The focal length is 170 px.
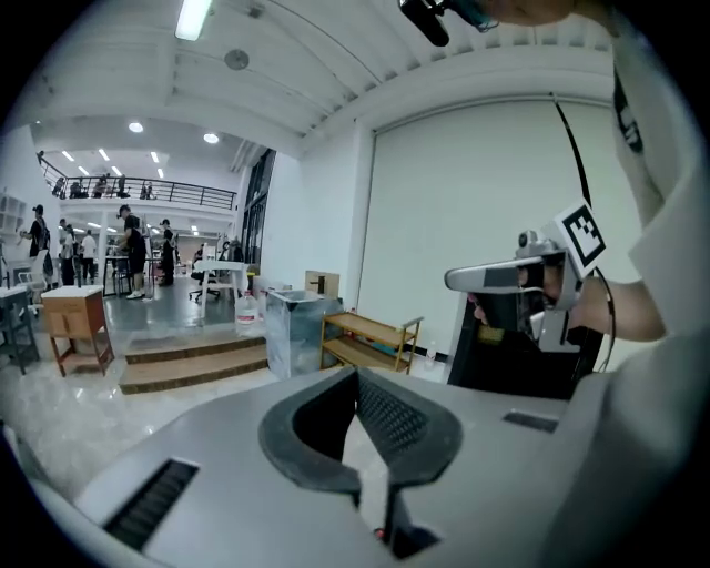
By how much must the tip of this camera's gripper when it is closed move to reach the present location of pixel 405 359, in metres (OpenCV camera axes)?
(0.402, 0.576, 1.177)

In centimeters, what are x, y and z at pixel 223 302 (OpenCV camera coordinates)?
(-254.1, 35.0, 272.2)

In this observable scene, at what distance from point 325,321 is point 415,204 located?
1235 millimetres

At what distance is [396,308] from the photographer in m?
1.42

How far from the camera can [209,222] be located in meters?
4.45

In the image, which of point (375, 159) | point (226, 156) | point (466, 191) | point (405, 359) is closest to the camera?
point (466, 191)

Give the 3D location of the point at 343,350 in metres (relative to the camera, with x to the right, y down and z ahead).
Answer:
(-0.101, 0.532, 1.293)

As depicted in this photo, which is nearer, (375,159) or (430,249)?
(430,249)

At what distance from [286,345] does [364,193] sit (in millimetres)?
1557

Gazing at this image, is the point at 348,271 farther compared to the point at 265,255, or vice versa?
the point at 265,255

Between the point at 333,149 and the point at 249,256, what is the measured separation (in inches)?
170.28

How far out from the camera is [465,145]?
3.190 ft

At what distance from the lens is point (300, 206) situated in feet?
6.97

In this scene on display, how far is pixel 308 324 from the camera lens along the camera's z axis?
1.27 metres

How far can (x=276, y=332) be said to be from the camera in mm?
1320

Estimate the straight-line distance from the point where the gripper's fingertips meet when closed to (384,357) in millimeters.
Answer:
1239

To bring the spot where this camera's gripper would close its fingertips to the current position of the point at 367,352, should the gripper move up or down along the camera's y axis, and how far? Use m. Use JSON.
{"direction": "down", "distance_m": 0.494}

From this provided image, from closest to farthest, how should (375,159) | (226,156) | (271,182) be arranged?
(375,159), (271,182), (226,156)

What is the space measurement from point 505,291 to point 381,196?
63.96 inches

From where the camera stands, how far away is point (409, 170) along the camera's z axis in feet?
4.28

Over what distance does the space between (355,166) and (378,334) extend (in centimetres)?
155.3

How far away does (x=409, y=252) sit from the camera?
1.34 m

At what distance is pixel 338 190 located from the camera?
5.296ft

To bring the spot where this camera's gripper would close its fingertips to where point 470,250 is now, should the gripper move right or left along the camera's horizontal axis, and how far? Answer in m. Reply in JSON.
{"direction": "right", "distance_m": 0.803}

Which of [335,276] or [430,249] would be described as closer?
[430,249]

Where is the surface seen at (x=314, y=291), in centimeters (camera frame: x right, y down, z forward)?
(-43.4, 7.4, 172.1)

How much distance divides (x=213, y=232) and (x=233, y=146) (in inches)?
118.48
